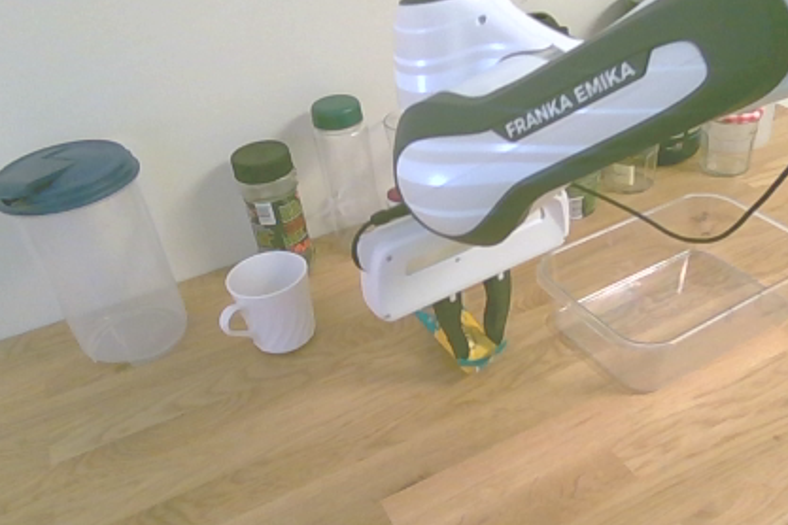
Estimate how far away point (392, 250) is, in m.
0.585
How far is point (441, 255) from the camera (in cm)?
61.9
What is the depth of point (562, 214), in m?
0.665
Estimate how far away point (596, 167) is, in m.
0.385
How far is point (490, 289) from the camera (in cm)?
68.5
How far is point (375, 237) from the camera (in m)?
0.587
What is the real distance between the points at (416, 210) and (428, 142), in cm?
4.8
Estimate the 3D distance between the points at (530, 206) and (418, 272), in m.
0.207
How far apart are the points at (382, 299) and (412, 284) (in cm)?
2.8
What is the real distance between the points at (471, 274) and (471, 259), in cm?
1.5
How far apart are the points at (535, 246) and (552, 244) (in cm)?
2.0
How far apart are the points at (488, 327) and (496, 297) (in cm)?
4.8
